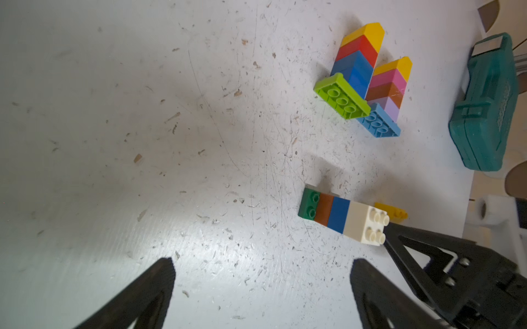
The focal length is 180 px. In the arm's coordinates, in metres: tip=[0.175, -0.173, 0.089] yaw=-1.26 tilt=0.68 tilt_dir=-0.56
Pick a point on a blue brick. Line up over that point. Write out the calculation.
Blue brick: at (379, 124)
Spot straight below the gripper: (215, 221)
Gap right in the image ≈ 0.210 m
Gap up in the image ≈ 0.091 m
Image right, in the arm's axes = (cos(yaw), sin(yaw)) = (cos(-1.26), sin(-1.26)) = (0.306, -0.952)
Image up, in the arm's axes = (-sin(yaw), cos(yaw)) = (0.952, 0.306)
Move = gap right · image right + gap up · image up = 0.210 · (0.306, -0.952) + 0.091 · (0.952, 0.306) = (0.151, -0.172) m
Target = tip + move = (0.175, -0.173) + (0.151, -0.172) = (0.326, -0.345) m
Length of the move = √(0.151² + (-0.172)²) = 0.229 m
Lined up before moving (within 0.02 m)? 0.229 ≥ 0.02, so no
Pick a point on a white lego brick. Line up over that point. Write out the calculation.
White lego brick: at (366, 220)
Spot straight below the gripper: (215, 221)
Gap right in the image ≈ 0.111 m
Gap up in the image ≈ 0.001 m
Image right, in the arm's axes = (cos(yaw), sin(yaw)) = (cos(-1.26), sin(-1.26)) = (0.306, -0.952)
Image up, in the arm's axes = (-sin(yaw), cos(yaw)) = (0.952, 0.306)
Move = gap right · image right + gap up · image up = 0.111 · (0.306, -0.952) + 0.001 · (0.952, 0.306) = (0.035, -0.105) m
Target = tip + move = (0.175, -0.173) + (0.035, -0.105) = (0.210, -0.278) m
Length of the move = √(0.035² + (-0.105)²) = 0.111 m
Lined up before moving (within 0.02 m)? 0.111 ≥ 0.02, so no
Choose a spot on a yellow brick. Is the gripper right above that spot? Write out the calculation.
Yellow brick: at (372, 30)
Spot straight below the gripper: (215, 221)
Gap right in the image ≈ 0.167 m
Gap up in the image ≈ 0.184 m
Image right, in the arm's axes = (cos(yaw), sin(yaw)) = (cos(-1.26), sin(-1.26)) = (0.306, -0.952)
Image up, in the arm's axes = (-sin(yaw), cos(yaw)) = (0.952, 0.306)
Move = gap right · image right + gap up · image up = 0.167 · (0.306, -0.952) + 0.184 · (0.952, 0.306) = (0.226, -0.103) m
Target = tip + move = (0.175, -0.173) + (0.226, -0.103) = (0.401, -0.276) m
Length of the move = √(0.226² + (-0.103)²) = 0.248 m
Lined up (within 0.02 m)? 0.248 ≥ 0.02, so no
